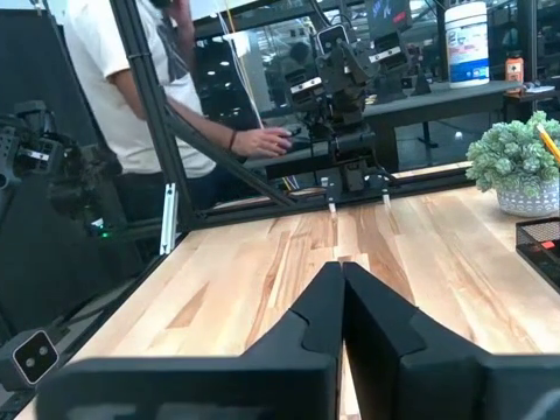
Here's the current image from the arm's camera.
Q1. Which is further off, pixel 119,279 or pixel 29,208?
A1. Pixel 119,279

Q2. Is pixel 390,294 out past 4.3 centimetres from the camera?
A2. Yes

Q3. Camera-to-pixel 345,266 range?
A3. About 10.2 centimetres

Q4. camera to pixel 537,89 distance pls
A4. About 199.5 centimetres

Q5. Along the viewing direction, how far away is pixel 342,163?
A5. About 73.7 centimetres

